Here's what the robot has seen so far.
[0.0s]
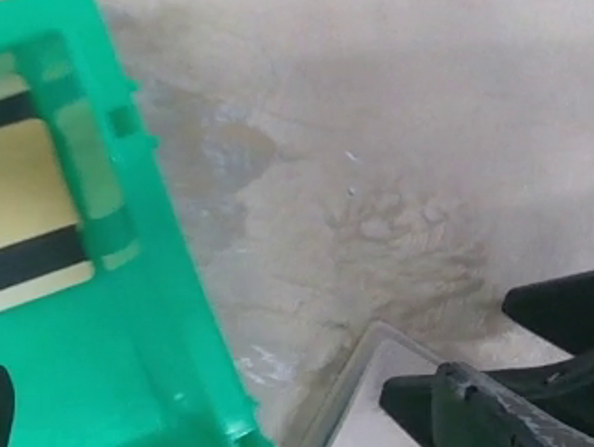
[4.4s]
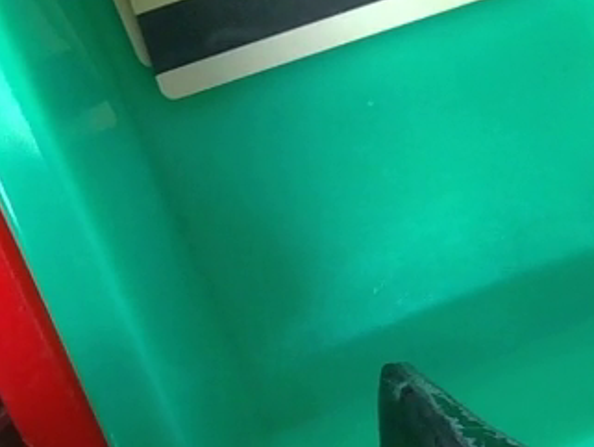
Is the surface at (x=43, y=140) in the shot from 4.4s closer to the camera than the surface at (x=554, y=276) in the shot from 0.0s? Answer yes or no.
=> yes
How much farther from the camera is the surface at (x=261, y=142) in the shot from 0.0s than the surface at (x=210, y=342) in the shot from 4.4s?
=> 5.1 in
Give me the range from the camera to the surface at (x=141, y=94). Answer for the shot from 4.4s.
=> 6.6 in
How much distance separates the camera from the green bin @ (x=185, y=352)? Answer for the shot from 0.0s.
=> 7.8 in
